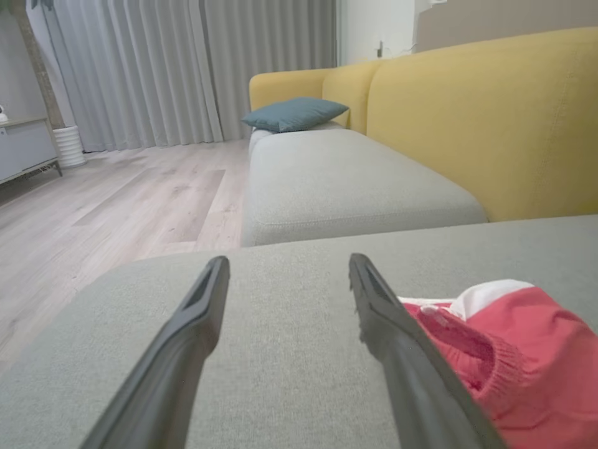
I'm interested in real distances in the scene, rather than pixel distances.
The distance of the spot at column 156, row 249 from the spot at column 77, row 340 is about 102.4 cm.
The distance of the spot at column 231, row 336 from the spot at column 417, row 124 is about 102.5 cm.
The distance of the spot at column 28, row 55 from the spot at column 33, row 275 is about 269.3 cm.
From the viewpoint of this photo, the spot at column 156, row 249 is 127.9 cm away.
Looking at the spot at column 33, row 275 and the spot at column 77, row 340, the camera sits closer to the spot at column 77, row 340.
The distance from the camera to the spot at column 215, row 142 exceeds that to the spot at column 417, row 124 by 258.3 cm.
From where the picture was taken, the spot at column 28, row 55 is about 261.2 cm away.
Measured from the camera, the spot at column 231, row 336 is 30.1 cm away.
